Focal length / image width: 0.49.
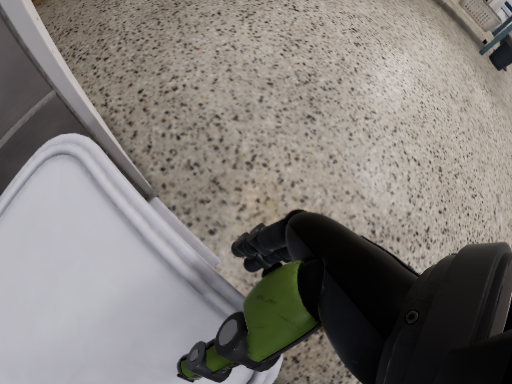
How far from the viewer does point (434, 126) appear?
1095 millimetres

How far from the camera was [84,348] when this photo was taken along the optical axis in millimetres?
152

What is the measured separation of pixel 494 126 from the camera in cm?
130.6

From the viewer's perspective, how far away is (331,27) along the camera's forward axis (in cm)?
113.4

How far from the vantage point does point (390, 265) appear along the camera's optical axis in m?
0.07

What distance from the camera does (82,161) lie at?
0.19 meters

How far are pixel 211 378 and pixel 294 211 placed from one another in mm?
103

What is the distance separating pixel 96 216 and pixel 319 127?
2.914 ft

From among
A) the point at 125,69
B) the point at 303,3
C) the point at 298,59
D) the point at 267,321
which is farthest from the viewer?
the point at 303,3

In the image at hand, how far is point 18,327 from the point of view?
0.454 ft

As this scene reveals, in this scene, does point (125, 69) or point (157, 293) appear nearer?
point (157, 293)

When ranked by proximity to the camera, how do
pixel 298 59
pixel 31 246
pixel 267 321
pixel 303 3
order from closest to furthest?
pixel 267 321 → pixel 31 246 → pixel 298 59 → pixel 303 3

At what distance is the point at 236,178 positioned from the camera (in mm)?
827

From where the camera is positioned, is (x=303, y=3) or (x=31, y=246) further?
(x=303, y=3)

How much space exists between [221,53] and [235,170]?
1.768ft

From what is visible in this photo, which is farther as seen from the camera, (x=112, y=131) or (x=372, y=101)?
(x=372, y=101)

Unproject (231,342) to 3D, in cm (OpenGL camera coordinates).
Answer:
(-1.0, -6.1, -8.9)

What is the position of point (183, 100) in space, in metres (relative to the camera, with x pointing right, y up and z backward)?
(-0.270, 0.341, -0.865)

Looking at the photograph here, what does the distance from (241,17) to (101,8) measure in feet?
2.63

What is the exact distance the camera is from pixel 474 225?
3.271ft

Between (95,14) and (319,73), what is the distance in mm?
1235

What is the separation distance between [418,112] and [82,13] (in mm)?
1933

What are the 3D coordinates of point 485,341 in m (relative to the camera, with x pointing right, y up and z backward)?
(0.022, -0.015, -0.014)
